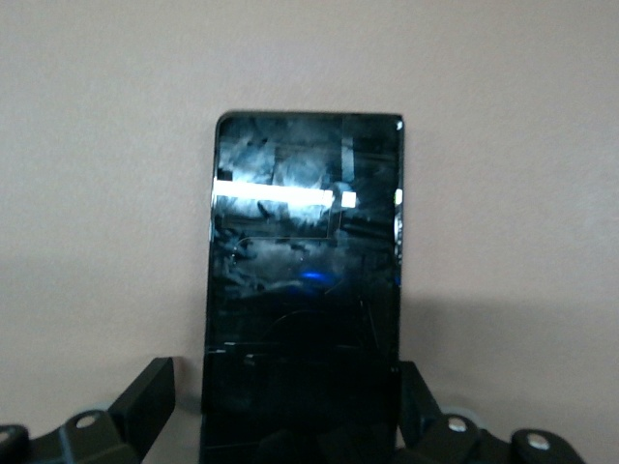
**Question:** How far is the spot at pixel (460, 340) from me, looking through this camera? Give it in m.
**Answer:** 0.146

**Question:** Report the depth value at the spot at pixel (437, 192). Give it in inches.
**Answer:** 5.9

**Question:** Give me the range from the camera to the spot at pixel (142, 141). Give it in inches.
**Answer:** 6.0

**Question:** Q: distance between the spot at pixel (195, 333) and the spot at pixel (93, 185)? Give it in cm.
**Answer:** 7.3

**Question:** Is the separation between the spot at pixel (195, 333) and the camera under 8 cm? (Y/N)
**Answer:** N.

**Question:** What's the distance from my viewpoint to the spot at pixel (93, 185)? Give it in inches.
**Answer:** 5.9

